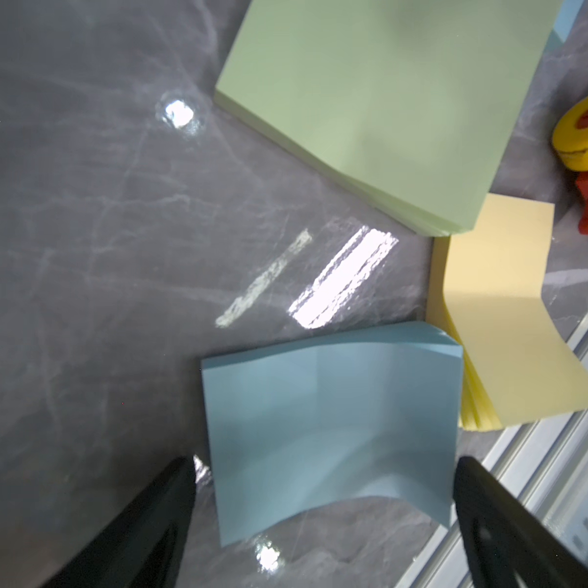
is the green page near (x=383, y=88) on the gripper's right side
Yes.

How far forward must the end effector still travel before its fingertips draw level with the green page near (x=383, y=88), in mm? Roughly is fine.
About 43 millimeters.

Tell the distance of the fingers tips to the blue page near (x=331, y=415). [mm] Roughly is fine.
About 15 millimeters.

